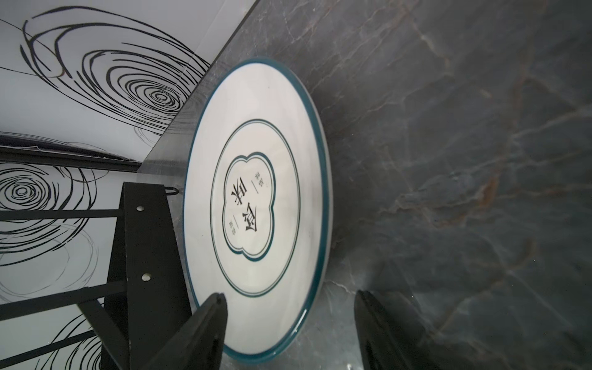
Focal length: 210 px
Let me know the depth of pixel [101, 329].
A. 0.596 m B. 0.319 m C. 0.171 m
C
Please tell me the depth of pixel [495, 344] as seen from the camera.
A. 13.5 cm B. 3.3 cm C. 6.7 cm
C
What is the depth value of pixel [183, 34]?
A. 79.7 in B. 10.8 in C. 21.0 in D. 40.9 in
B
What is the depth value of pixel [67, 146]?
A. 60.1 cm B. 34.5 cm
A
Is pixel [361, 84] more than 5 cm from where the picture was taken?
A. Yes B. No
A
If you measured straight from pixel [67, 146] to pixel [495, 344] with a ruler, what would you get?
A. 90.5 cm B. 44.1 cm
A
